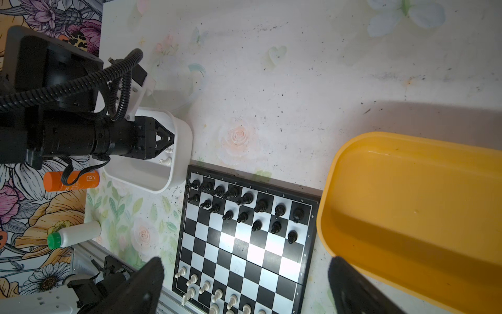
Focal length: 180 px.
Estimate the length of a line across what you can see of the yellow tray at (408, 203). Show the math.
Physical span ~ 16.9 cm
Edges: (409, 136), (409, 293)
Apparent span = 293 - 136 = 157 px
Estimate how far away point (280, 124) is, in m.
0.325
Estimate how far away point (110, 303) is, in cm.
6.3
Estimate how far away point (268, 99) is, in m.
0.334
